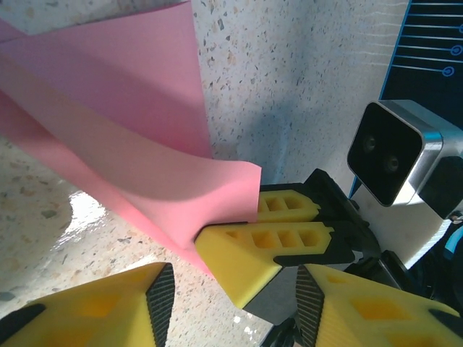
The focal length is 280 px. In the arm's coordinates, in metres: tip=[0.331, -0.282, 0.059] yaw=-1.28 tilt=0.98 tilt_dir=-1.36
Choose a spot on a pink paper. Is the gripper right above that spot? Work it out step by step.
Pink paper: at (129, 68)
Where the gripper would land: (141, 223)
Gap right in the picture ≈ 0.009 m, ignoring height (the point only appears left of the landing spot because of the viewpoint)
Gap up in the picture ≈ 0.060 m
Picture right, in the arm's axes = (cos(yaw), sin(yaw)) = (cos(-1.28), sin(-1.28)) = (0.287, -0.958)
Picture up, in the arm's axes = (-sin(yaw), cos(yaw)) = (0.958, 0.287)
Move = gap right × picture right + gap up × picture up = 0.009 × (0.287, -0.958) + 0.060 × (0.958, 0.287) = (0.060, 0.009) m
New position = tip + move = (0.331, -0.282) + (0.060, 0.009) = (0.391, -0.273) m
Distance to move = √(0.060² + 0.009²) = 0.061 m
Lined up (within 0.02 m)? 0.061 ≥ 0.02, so no
